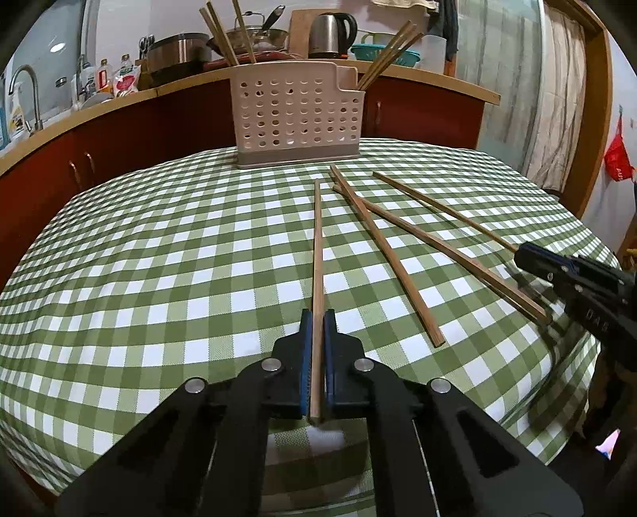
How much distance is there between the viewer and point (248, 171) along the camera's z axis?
0.304 metres

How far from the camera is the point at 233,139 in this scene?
2.299 ft

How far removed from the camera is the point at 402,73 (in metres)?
0.496

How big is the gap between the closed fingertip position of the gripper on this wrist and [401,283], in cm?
6.1

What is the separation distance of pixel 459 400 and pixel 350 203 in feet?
0.665

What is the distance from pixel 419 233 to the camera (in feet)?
0.625

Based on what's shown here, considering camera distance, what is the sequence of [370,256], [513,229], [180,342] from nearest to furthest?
[180,342] → [370,256] → [513,229]

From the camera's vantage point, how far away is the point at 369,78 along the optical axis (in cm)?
26.5

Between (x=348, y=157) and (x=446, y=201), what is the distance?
160mm

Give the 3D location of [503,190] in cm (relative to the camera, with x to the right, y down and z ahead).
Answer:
(30.1, -10.9, 30.7)

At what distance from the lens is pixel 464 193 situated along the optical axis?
27.7 centimetres

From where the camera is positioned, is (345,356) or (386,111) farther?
(386,111)

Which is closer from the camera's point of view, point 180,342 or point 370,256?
point 180,342

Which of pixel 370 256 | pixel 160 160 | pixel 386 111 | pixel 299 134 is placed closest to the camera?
pixel 370 256

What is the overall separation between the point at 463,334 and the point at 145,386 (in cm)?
18.1

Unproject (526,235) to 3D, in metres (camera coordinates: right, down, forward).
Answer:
(0.239, -0.025, 0.207)

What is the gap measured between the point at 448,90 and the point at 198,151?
83.5 cm

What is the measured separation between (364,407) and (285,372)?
2.9cm

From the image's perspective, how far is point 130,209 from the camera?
9.26 inches

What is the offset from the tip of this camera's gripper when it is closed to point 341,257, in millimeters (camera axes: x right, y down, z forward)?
(16, -34, 41)

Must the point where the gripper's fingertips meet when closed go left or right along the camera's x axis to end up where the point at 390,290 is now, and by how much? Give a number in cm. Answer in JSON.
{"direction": "right", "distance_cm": 4.5}

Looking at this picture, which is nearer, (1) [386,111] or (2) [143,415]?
(2) [143,415]

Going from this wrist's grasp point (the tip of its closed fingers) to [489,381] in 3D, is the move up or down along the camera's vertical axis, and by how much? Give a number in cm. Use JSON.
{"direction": "down", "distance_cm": 3.2}

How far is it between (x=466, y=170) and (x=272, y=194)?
0.342 m

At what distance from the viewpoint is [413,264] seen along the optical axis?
0.166 meters

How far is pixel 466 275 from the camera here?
0.519 feet

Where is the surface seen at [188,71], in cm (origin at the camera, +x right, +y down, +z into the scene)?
(-51.2, -73.2, 65.4)
